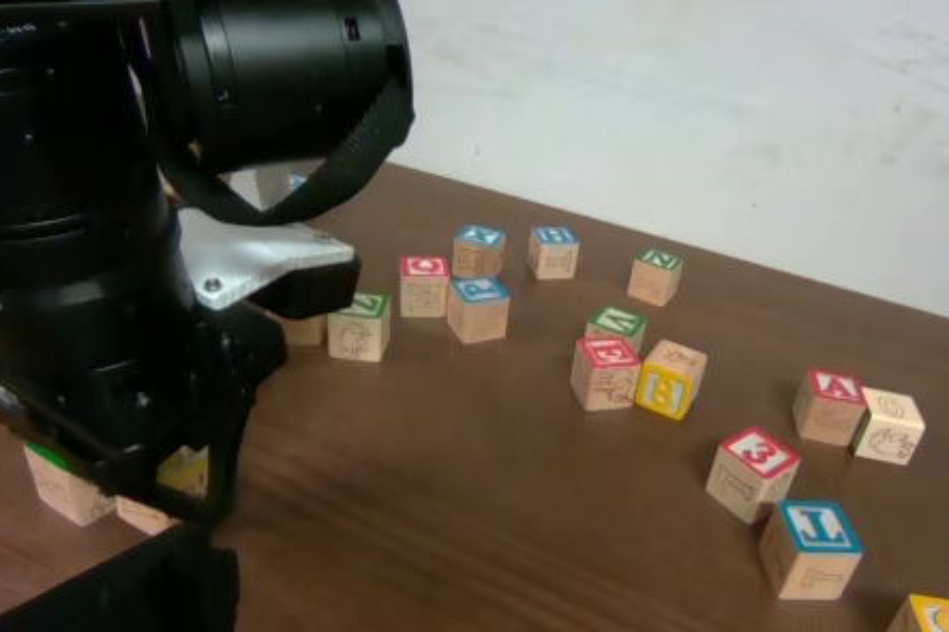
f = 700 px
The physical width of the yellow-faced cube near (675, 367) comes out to thirty-three millimetres.
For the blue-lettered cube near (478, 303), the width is thirty-eight millimetres.
